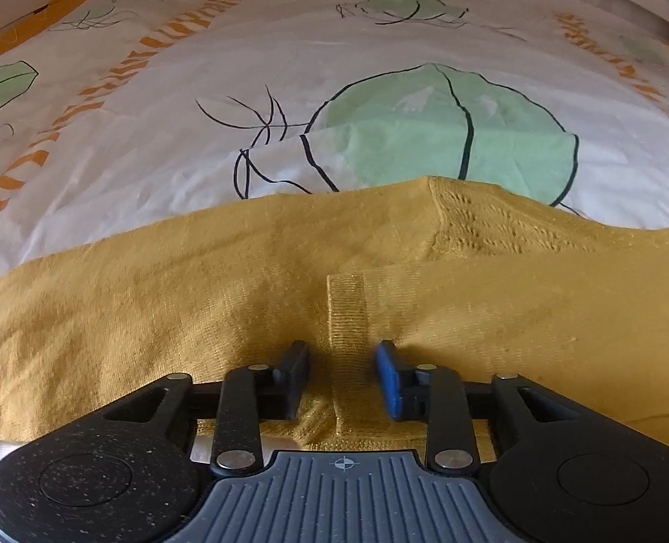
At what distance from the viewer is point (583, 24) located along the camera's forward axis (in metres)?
0.611

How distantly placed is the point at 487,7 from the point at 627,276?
29.02 inches

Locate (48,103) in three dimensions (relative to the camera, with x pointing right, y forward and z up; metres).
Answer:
(-0.395, 0.352, 0.228)

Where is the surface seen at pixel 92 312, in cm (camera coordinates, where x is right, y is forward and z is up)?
(-12.0, 15.4, -2.1)

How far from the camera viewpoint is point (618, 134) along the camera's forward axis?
10.97 inches

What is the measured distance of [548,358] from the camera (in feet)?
0.462

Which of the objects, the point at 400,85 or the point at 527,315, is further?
the point at 400,85

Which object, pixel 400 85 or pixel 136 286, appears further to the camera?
pixel 400 85

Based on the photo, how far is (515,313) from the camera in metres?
0.156

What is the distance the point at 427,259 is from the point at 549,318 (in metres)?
0.068

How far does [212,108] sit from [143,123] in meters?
0.066

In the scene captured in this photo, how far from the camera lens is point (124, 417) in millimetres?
77

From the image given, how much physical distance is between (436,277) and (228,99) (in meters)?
0.259

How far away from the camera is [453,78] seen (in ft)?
1.108

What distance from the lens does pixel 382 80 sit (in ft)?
1.089

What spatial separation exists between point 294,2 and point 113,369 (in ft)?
2.409

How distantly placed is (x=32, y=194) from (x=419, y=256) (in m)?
0.302

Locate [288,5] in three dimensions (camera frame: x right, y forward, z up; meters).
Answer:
(-0.094, 0.578, 0.518)

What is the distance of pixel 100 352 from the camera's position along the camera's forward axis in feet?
0.463

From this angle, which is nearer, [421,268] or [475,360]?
[475,360]

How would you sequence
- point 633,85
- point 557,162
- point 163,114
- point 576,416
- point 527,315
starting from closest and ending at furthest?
1. point 576,416
2. point 527,315
3. point 557,162
4. point 163,114
5. point 633,85

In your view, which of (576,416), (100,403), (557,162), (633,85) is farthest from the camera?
(633,85)

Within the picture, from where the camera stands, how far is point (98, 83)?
0.385 m
